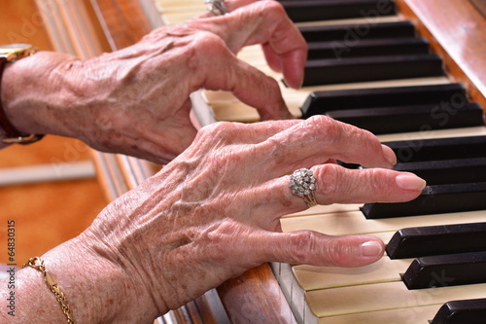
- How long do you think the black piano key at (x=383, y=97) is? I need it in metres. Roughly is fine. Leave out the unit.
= 0.09
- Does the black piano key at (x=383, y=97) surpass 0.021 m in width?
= no
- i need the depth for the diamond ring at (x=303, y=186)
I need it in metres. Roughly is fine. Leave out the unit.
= 0.50
